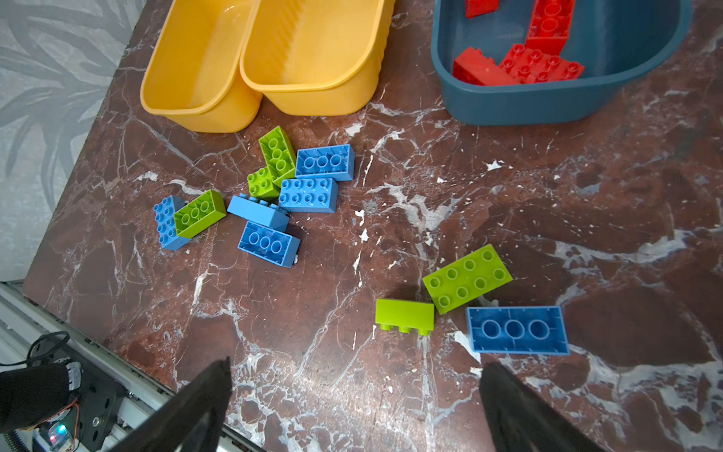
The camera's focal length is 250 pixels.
- If two balls were rolled at equal speed straight from the camera, one to the blue lego @ (505, 330) and one to the green brick @ (204, 211), which object would be hit first, the green brick @ (204, 211) or the blue lego @ (505, 330)?
= the blue lego
- A hand reaching in from which edge of the photo is more likely to knock the blue lego @ (505, 330), right or left?
= right
- Assuming the lens faces south, is the green brick @ (204, 211) east or west of the blue lego @ (505, 330)?
= east
- Panning which way, left or right, would carry the lime green lego @ (478, 274) out of view before it ever reaches the centre?
= left
- If the gripper always grabs whichever remaining object is closest to the camera, would it grab the blue lego @ (505, 330) earlier than the green brick @ (204, 211)?
= yes
